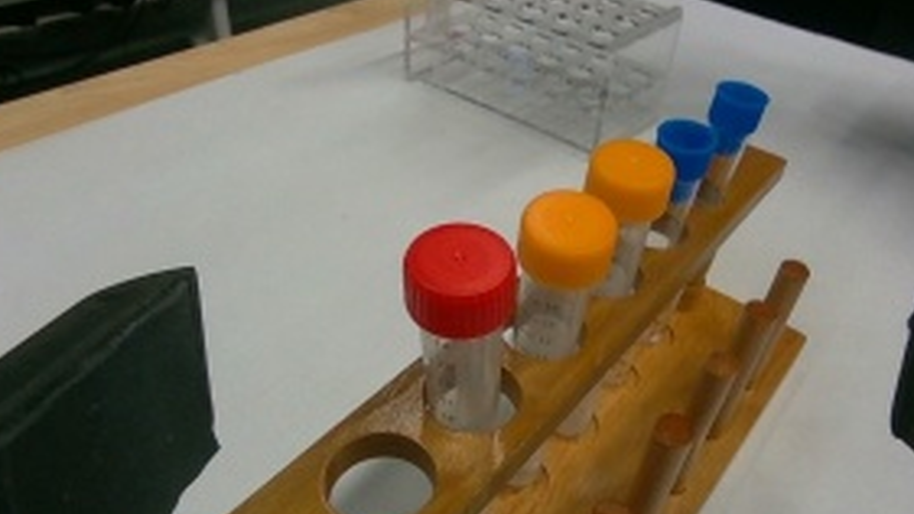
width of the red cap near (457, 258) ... 19 millimeters.
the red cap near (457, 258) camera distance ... 127 millimeters.
